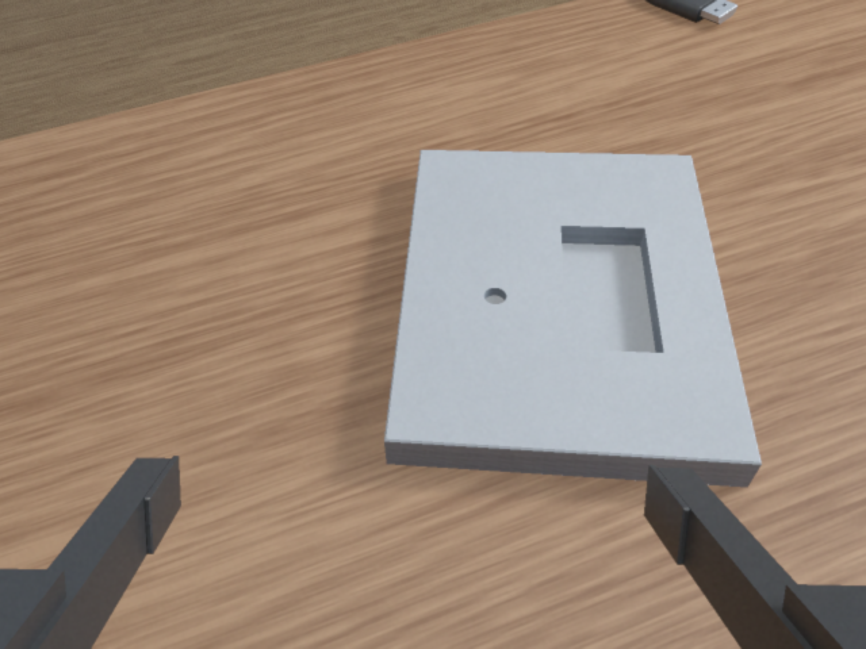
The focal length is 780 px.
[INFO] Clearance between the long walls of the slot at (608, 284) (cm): 2.6
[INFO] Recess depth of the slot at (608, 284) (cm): 0.8
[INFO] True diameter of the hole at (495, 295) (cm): 0.7
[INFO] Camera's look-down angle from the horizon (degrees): 50
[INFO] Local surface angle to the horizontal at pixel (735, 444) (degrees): 0
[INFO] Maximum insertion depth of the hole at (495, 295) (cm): 0.4
